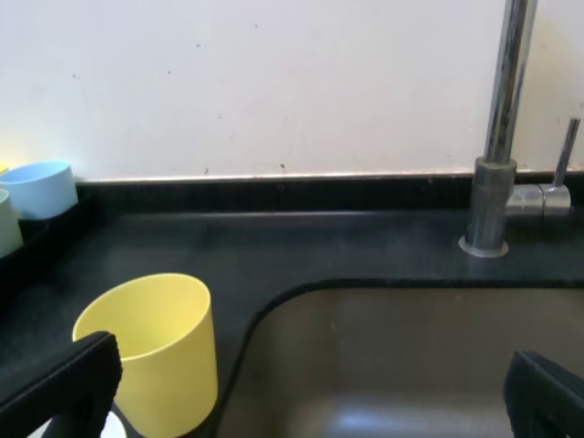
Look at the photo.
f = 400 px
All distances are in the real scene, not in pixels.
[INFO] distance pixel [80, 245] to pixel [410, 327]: 0.398 m.
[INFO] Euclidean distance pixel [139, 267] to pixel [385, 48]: 0.357 m.
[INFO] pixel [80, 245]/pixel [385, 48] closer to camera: Pixel [385, 48].
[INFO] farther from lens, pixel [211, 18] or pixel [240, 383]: Pixel [211, 18].
